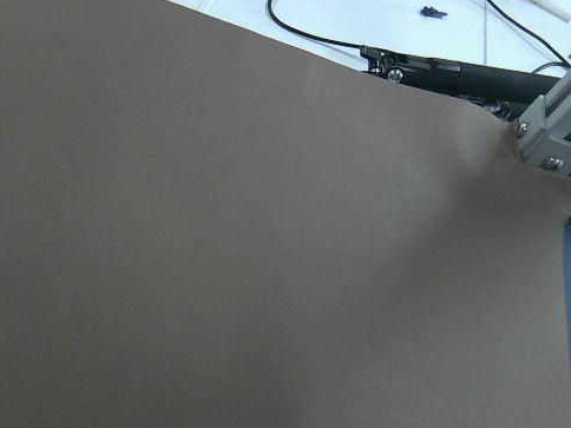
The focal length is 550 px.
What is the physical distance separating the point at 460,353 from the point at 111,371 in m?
0.144

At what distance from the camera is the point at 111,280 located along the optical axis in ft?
0.707

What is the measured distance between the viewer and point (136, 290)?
216 millimetres

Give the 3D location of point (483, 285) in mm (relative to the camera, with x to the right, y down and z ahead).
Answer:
(95, 34, 258)

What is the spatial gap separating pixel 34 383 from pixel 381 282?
0.143m

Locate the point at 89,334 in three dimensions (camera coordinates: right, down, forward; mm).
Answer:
(-72, 44, 202)

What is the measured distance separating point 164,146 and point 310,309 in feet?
0.329

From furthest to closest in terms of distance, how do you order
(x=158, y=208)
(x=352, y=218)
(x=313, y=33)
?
(x=313, y=33), (x=352, y=218), (x=158, y=208)

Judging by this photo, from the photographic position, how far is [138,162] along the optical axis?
9.75 inches

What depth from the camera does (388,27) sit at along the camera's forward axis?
532mm

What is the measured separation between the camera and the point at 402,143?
0.296 meters

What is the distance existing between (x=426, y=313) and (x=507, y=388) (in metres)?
0.047

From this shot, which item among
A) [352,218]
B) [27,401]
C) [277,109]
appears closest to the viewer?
[27,401]

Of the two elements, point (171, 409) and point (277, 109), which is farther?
point (277, 109)

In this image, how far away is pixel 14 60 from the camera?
0.855 feet

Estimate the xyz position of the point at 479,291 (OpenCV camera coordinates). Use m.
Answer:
(0.092, 0.037, 0.256)

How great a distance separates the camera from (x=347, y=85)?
0.309m

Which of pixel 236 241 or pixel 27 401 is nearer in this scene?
pixel 27 401

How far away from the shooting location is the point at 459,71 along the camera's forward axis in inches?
16.33

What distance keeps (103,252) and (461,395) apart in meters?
0.158

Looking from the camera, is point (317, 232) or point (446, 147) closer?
point (317, 232)

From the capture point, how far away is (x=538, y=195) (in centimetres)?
30.0

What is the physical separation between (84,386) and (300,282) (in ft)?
0.304
